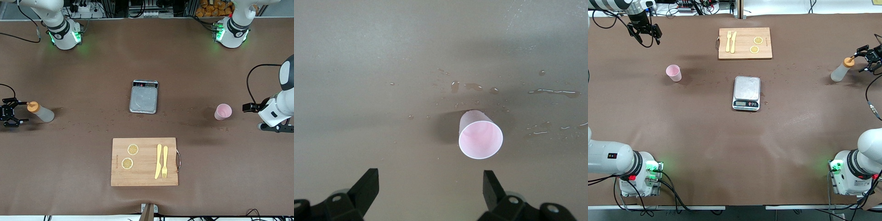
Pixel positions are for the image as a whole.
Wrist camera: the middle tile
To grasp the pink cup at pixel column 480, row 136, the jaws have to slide right.
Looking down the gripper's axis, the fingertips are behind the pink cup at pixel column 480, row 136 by twenty-two centimetres.
